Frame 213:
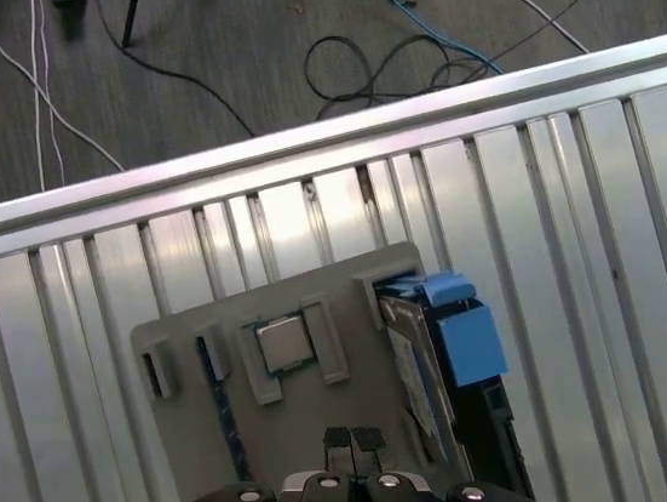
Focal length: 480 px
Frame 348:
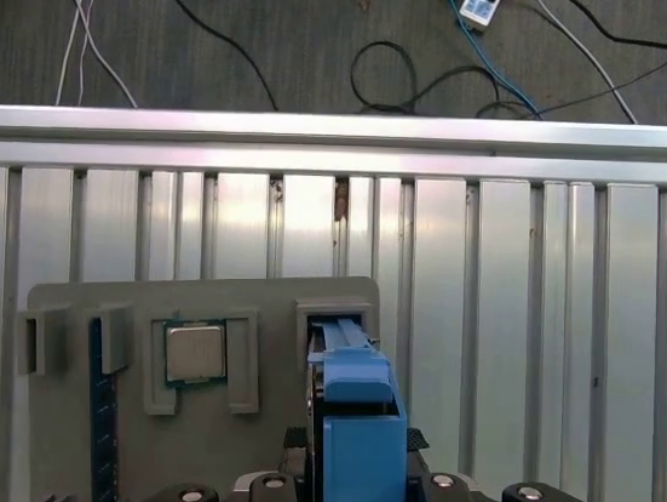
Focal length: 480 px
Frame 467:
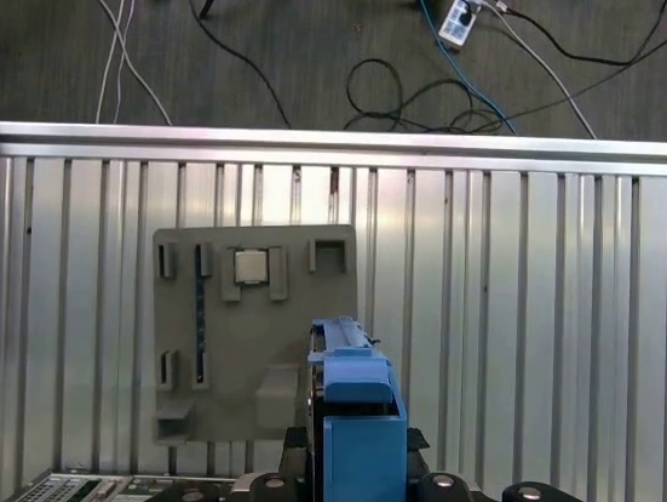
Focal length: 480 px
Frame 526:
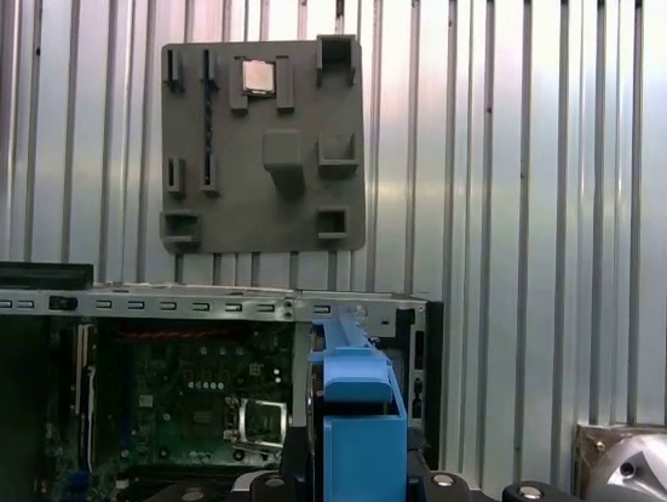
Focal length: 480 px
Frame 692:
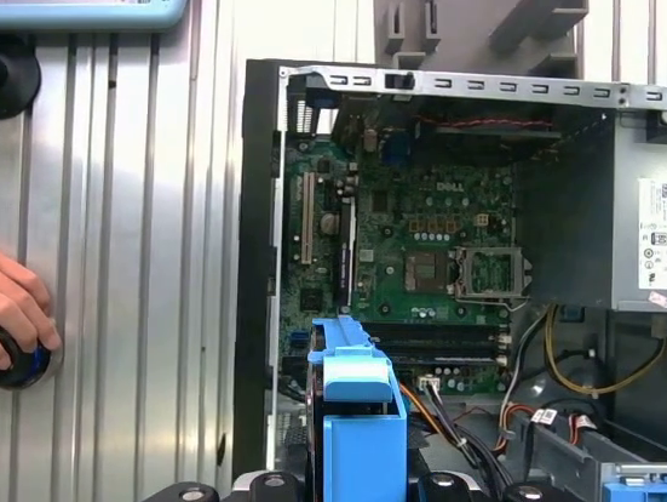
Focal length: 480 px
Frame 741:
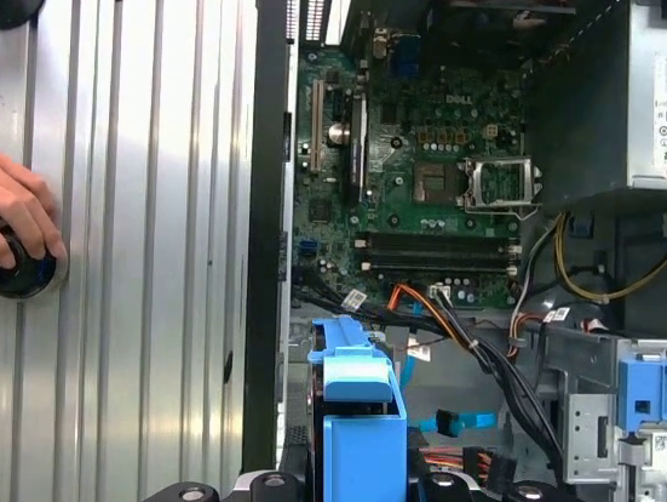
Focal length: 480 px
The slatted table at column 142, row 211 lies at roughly 18.2 inches from the camera.
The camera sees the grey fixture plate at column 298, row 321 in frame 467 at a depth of 19.2 inches.
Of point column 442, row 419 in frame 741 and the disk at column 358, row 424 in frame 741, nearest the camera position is the disk at column 358, row 424 in frame 741.
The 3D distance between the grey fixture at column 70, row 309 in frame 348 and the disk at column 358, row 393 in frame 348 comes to 8.7 inches.
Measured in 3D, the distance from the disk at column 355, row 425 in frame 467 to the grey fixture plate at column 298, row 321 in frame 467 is 14.6 inches.
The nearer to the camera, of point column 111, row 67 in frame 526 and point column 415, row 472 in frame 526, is point column 415, row 472 in frame 526.
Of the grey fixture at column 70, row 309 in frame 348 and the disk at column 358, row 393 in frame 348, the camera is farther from the grey fixture.
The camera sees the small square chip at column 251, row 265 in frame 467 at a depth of 18.9 inches.
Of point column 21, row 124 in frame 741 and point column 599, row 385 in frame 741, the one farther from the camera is point column 21, row 124 in frame 741.
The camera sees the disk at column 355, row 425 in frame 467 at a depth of 4.7 inches.
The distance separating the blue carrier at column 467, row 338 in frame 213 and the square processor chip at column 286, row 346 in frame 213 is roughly 6.4 inches.
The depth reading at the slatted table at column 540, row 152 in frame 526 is 20.3 inches.
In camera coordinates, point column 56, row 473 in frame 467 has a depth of 18.4 inches.
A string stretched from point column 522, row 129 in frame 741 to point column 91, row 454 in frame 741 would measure 20.6 inches.
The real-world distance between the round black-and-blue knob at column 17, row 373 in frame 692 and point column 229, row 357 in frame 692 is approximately 7.3 inches.
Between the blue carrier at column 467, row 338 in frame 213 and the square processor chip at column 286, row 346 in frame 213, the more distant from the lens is the square processor chip.
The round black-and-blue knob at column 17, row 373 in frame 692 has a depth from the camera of 16.1 inches.
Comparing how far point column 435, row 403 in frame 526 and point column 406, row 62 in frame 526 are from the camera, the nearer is point column 435, row 403 in frame 526.
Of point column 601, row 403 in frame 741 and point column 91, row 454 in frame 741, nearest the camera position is point column 601, row 403 in frame 741.
